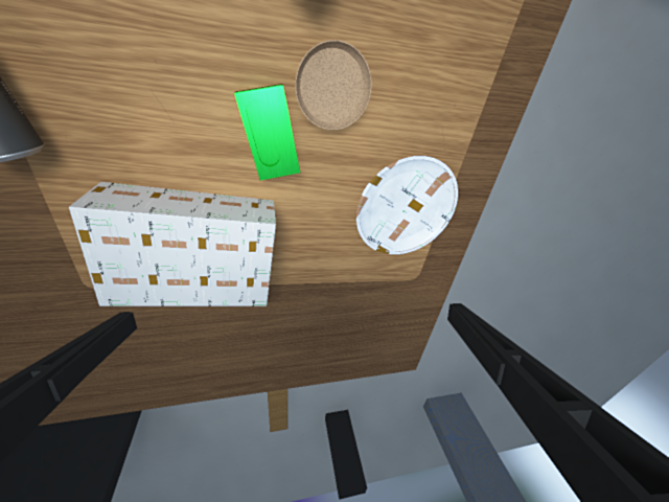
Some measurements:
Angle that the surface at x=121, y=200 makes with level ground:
90°
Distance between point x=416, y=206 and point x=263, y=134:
235 millimeters
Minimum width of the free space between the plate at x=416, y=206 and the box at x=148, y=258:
113 millimeters
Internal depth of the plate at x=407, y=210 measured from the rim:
8 millimeters
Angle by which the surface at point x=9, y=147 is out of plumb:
48°
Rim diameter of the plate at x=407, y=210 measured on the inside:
147 millimeters
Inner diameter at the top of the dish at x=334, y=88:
81 millimeters
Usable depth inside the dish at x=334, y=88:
10 millimeters
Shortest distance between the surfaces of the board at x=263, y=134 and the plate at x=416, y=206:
89 millimeters
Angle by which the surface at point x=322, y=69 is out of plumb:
90°
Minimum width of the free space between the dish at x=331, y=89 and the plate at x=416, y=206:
72 millimeters
